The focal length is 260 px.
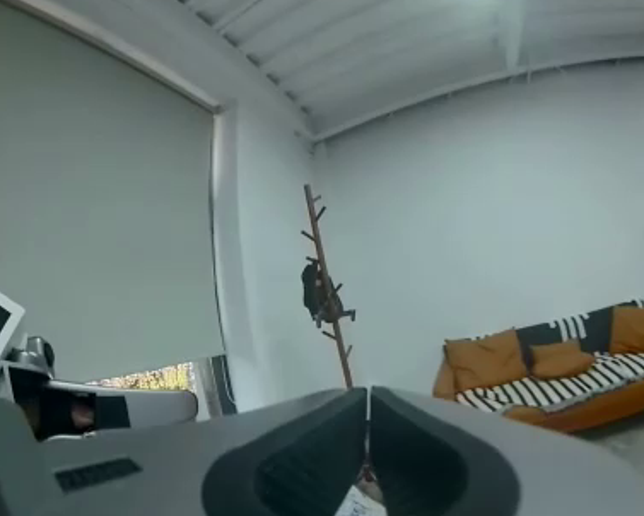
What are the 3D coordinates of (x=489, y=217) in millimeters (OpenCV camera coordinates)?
(1229, -309, 1655)

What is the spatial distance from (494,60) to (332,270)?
7.658 ft

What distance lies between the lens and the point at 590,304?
1.212m

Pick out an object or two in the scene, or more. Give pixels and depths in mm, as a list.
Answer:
- coat stand [320,284]: 1273 mm

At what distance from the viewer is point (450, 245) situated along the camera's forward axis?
1791 mm

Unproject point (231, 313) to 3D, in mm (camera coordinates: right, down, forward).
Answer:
(-512, 307, 1430)

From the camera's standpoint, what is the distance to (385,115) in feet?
7.201

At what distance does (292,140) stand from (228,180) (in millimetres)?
903

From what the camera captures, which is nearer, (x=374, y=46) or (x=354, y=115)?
(x=374, y=46)

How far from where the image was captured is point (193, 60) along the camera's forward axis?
1337mm

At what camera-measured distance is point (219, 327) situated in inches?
56.40

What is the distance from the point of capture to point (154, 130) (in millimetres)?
1299

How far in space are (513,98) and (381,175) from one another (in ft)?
4.400

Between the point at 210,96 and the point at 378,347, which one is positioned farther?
the point at 378,347

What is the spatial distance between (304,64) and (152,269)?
1774mm

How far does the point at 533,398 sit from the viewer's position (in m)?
0.960

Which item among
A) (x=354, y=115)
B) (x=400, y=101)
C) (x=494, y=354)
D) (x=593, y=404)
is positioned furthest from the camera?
(x=354, y=115)

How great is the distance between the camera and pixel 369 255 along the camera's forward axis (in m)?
2.118
